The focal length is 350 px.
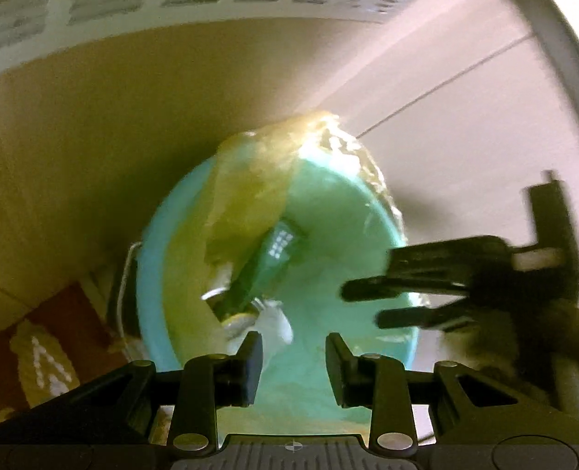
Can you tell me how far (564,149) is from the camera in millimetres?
257

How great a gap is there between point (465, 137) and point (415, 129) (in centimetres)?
5.4

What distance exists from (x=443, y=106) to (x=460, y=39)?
7.4 centimetres

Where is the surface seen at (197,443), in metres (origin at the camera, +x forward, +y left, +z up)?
(0.058, 0.018, -0.040)

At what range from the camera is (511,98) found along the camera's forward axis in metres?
0.26

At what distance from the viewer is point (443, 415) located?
7.4 cm

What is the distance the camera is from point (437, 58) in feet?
0.89

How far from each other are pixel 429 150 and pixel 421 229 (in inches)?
4.22

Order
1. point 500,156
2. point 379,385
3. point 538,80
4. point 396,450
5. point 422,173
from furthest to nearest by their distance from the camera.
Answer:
point 422,173 > point 500,156 > point 538,80 > point 379,385 > point 396,450

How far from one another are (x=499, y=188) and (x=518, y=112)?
0.08 m

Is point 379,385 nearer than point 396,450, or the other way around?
point 396,450

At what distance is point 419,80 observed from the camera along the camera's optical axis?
0.30m

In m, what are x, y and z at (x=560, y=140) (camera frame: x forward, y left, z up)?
(0.253, -0.261, 0.097)

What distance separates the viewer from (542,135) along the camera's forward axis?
258 mm

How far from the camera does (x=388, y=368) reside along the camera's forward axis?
3.63 inches

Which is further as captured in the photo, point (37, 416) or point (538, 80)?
point (538, 80)

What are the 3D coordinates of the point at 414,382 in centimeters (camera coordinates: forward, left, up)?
(8.8, -3.5, -4.1)

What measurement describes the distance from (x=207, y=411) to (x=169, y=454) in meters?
0.02

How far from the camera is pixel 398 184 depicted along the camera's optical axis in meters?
0.39

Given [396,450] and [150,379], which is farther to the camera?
[150,379]

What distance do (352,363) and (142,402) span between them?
6.3 cm

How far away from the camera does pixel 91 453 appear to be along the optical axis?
0.05 metres

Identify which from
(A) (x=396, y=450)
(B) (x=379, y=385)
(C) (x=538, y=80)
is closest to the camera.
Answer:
(A) (x=396, y=450)
